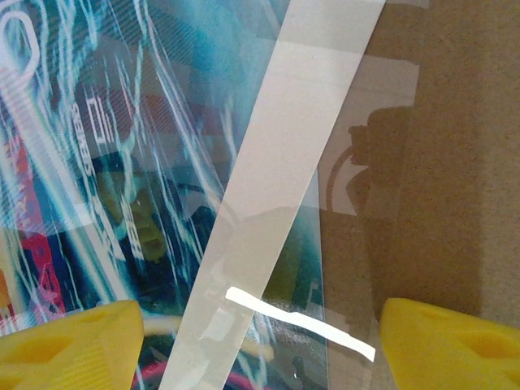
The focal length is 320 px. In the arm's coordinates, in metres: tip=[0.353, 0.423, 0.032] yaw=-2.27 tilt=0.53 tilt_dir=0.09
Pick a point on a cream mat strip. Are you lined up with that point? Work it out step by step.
Cream mat strip: pixel (292, 146)
Where the gripper would land: (277, 297)
Gap right in the picture ≈ 0.006 m
Gap up in the picture ≈ 0.049 m
Picture right, in the arm's axes = (cos(yaw), sin(yaw)) = (cos(-2.27), sin(-2.27)) = (-0.644, -0.765)
Picture up, in the arm's axes = (-sin(yaw), cos(yaw)) = (0.765, -0.644)
Move = gap right · picture right + gap up · picture up = 0.006 · (-0.644, -0.765) + 0.049 · (0.765, -0.644) = (0.034, -0.036) m
New position = tip + move = (0.353, 0.423) + (0.034, -0.036) = (0.387, 0.387) m
Distance to move = √(0.034² + (-0.036)²) = 0.050 m
Lined up (within 0.02 m)? 0.050 ≥ 0.02, so no
